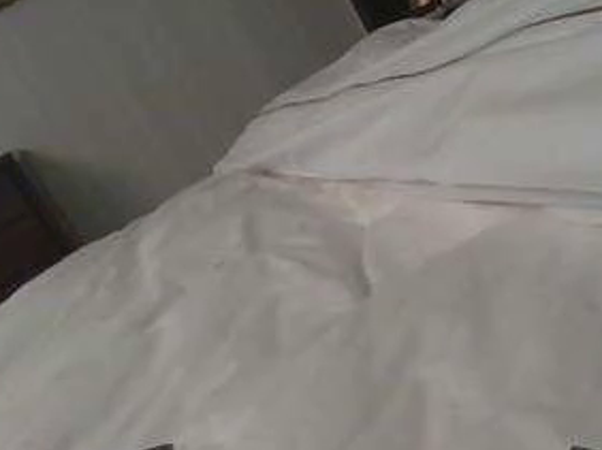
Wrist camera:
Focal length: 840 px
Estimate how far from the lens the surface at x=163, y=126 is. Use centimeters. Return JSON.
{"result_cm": 364.6}
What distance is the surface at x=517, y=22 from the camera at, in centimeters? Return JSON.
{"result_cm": 71.7}
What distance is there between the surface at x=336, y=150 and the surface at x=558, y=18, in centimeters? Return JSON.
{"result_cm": 37.0}
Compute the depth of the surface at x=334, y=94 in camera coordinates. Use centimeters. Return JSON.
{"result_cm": 104.6}
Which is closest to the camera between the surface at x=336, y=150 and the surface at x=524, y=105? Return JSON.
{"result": "surface at x=524, y=105"}
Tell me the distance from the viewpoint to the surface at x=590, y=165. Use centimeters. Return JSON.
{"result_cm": 47.3}
